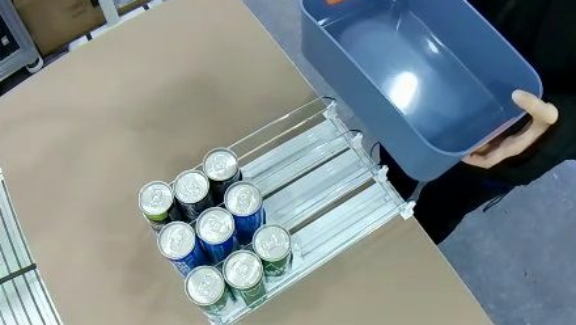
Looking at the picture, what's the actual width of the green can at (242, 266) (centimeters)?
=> 4.6 cm.
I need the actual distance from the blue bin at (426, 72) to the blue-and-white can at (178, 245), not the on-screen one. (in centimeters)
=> 40.4 cm.
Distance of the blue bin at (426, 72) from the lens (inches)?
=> 24.1 in.
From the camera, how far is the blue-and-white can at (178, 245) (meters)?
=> 0.589 m.
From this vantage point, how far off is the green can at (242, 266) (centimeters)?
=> 59.4 cm.
